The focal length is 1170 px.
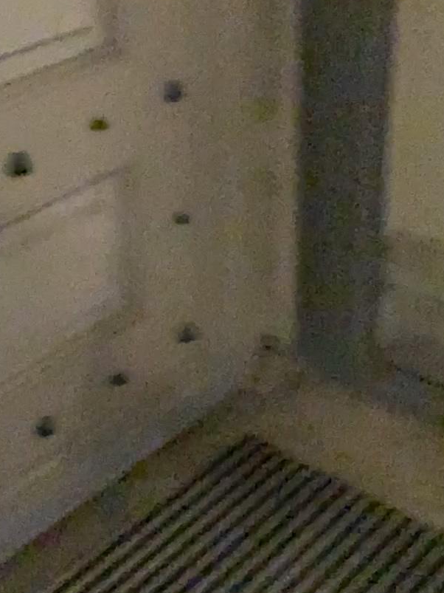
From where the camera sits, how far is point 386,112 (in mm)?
2413

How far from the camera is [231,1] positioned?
1993 mm

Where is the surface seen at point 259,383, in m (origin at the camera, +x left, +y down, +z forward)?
(-0.08, 0.18, 2.42)

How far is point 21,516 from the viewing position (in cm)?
203

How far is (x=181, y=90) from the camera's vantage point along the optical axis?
200cm

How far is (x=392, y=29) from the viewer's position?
233cm

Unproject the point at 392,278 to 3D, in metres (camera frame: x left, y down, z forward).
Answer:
(-0.37, -0.04, 2.56)

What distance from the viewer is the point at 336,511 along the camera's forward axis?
213 centimetres

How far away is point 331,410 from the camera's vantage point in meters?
2.39

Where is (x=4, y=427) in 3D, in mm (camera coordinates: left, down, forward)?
(365, 221, 1963)

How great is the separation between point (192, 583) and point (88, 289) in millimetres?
524

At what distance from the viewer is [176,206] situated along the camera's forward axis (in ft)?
6.89

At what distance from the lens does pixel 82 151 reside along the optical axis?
189cm
